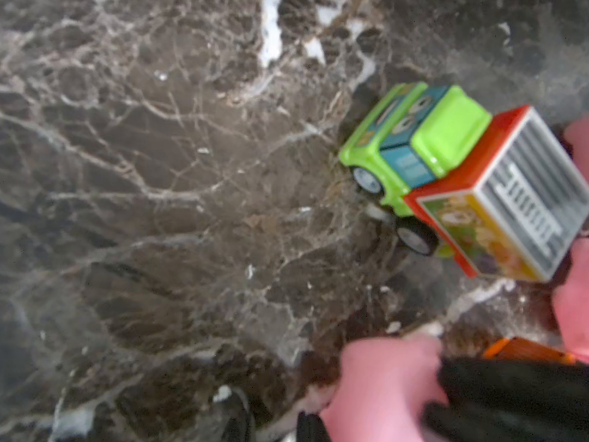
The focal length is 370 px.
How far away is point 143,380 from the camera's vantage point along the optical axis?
8.9 centimetres

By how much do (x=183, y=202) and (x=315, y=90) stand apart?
48 mm

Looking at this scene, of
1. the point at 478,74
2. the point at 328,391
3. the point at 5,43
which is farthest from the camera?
the point at 478,74

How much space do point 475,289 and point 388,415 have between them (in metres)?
0.062

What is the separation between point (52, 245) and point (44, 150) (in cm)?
2.1

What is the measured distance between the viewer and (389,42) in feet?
0.382

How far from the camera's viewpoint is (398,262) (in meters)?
0.117

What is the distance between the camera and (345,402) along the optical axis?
91 millimetres

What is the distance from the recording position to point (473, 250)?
9.5 cm

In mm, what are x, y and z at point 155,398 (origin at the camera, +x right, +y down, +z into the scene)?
(-35, 41, 90)

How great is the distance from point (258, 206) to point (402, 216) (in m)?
0.043

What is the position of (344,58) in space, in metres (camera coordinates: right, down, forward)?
(0.015, -0.045, 0.111)

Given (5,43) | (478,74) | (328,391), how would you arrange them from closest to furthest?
1. (5,43)
2. (328,391)
3. (478,74)

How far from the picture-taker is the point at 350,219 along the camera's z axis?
0.111m

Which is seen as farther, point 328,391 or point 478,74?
point 478,74

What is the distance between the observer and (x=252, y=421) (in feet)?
0.299

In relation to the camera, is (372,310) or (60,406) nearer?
(60,406)

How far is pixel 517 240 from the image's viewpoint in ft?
0.271

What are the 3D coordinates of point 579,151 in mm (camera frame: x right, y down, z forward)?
(101, -23, 135)

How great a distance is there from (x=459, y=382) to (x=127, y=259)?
8.0 cm

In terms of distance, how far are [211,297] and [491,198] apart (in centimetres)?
7.0

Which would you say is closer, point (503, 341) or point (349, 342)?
point (349, 342)

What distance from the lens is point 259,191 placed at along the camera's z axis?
0.100 metres
